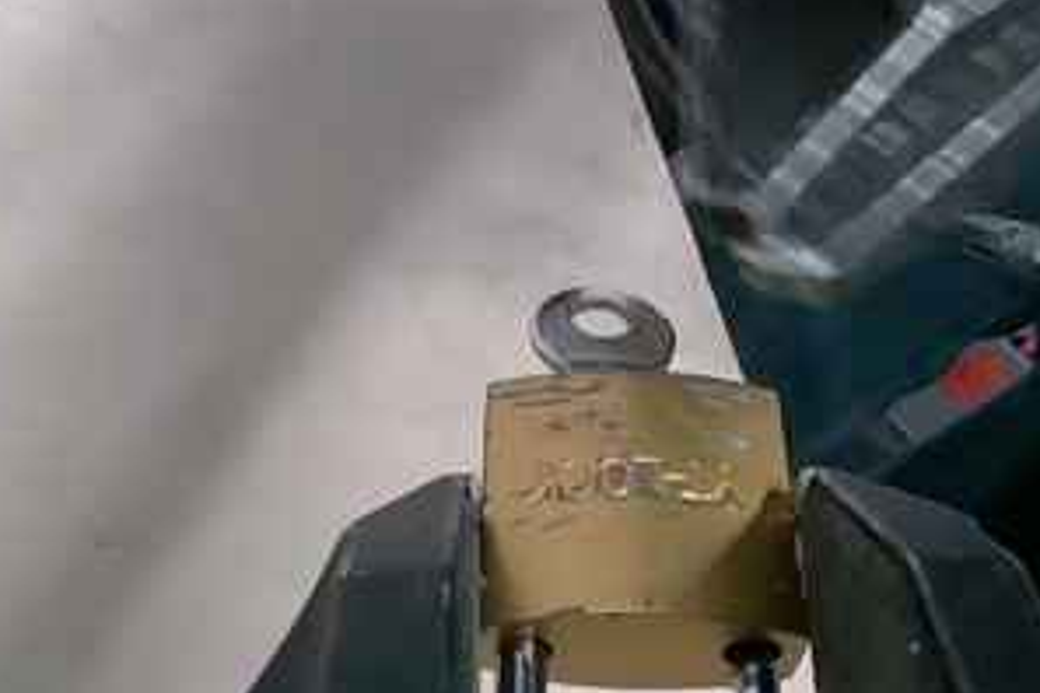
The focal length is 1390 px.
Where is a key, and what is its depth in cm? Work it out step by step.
Location: (604, 327)
Edges: (530, 330), (674, 330)
Size in pixels = 674 - 530 = 144 px
Actual size ≈ 1.2 cm
Distance from the camera = focal length × actual size / size in pixels = 1390 × 1.2 / 144 = 11.6 cm
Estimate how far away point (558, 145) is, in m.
0.272
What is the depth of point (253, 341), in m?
0.194
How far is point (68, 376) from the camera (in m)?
0.171
